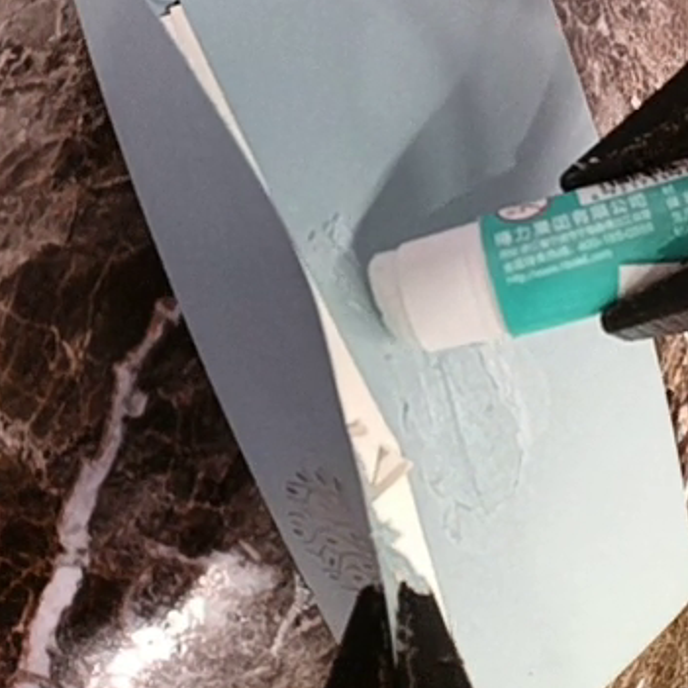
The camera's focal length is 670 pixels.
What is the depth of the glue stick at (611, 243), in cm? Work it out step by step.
Real size ≈ 1.8 cm
Edges: (595, 187), (625, 293)
Apparent size = √((625 − 595)² + (293 − 187)²) = 110 px
Distance from the camera = focal length × real size ÷ apparent size = 670 × 1.8 ÷ 110 = 11.0 cm
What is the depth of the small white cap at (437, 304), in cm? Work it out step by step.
Real size ≈ 1.9 cm
Edges: (421, 240), (448, 347)
Apparent size = √((448 − 421)² + (347 − 240)²) = 110 px
Distance from the camera = focal length × real size ÷ apparent size = 670 × 1.9 ÷ 110 = 11.6 cm
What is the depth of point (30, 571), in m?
0.095
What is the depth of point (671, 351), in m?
0.183
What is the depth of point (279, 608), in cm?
11.9
